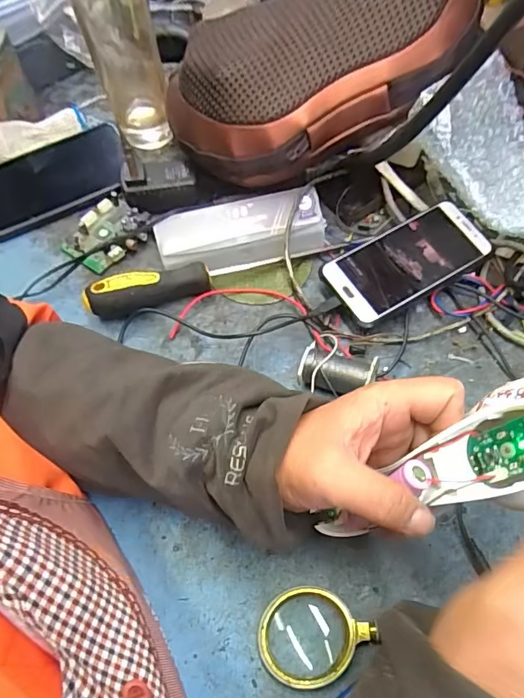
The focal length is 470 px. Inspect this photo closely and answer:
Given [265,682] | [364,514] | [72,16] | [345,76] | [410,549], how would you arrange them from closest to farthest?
1. [364,514]
2. [265,682]
3. [410,549]
4. [345,76]
5. [72,16]

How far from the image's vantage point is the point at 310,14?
0.473 metres

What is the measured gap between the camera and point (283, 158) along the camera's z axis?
468 mm

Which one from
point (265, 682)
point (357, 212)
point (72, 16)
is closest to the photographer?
point (265, 682)

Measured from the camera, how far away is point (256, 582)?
0.324 m

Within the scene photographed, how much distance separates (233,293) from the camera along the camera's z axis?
1.571ft

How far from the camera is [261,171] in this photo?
48.0 centimetres

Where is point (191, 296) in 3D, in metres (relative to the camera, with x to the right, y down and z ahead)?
(-0.059, -0.034, 0.478)

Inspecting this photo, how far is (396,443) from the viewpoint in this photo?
0.868 feet

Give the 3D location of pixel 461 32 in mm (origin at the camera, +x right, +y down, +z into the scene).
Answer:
(172, -243, 453)

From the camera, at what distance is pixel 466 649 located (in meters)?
0.153

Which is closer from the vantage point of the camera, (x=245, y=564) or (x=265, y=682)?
(x=265, y=682)

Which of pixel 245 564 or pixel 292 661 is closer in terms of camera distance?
pixel 292 661

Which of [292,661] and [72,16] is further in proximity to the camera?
[72,16]

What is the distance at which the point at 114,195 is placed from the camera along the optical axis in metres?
0.551

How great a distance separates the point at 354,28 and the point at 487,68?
0.374 ft

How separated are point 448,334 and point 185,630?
339 millimetres

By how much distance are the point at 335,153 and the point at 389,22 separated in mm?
96

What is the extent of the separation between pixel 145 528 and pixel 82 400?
0.405 ft

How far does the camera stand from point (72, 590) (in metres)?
0.221

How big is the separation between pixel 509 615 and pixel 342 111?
42.7cm

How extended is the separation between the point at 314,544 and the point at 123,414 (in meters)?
0.170

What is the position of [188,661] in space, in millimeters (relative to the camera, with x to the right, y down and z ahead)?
(-53, 224, 293)
